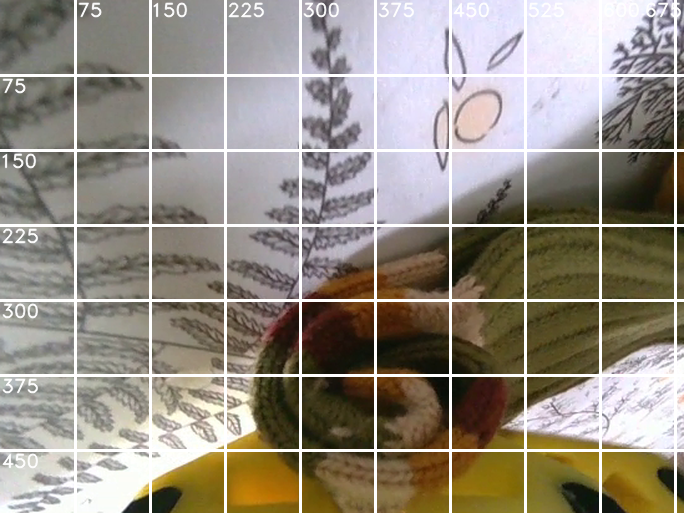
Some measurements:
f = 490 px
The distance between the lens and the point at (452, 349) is 7cm.
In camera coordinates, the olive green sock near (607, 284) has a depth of 8cm.
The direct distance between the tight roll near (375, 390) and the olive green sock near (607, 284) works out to 5cm.
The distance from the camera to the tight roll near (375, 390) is 7cm.
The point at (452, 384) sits 7cm from the camera.
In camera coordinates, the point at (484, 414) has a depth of 7cm.
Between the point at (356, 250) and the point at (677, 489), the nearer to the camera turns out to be the point at (356, 250).
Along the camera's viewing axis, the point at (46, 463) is 8cm out.
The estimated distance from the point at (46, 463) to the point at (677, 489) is 12cm.
